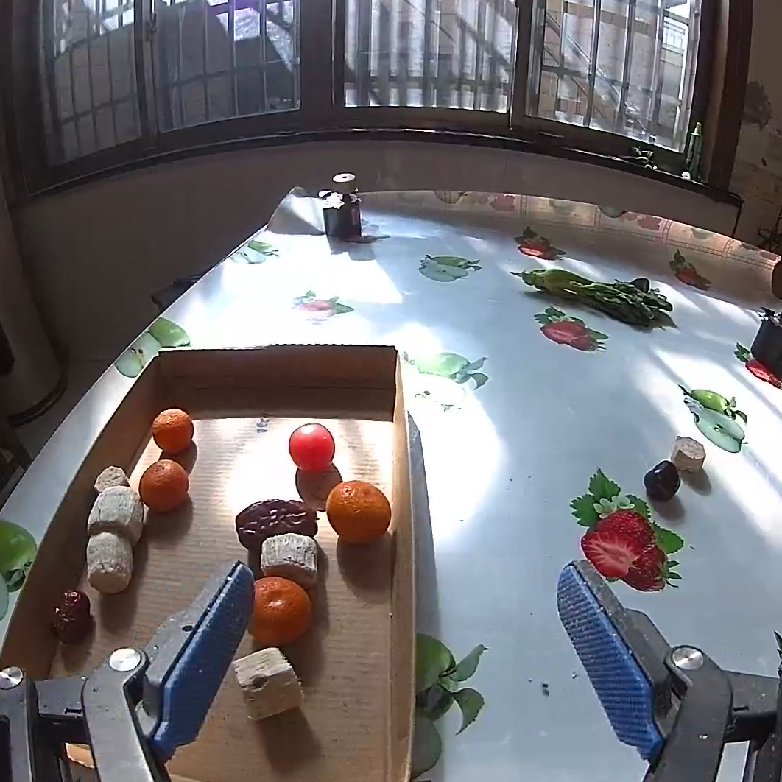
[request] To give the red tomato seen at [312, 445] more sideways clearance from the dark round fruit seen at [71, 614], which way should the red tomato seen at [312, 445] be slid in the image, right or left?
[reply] right
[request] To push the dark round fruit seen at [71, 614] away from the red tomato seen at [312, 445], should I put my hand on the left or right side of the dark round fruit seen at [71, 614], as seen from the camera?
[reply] right
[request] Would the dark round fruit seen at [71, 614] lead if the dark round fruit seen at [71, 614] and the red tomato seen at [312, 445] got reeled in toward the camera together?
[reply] yes
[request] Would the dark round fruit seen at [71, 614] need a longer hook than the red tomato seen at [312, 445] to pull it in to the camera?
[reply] no
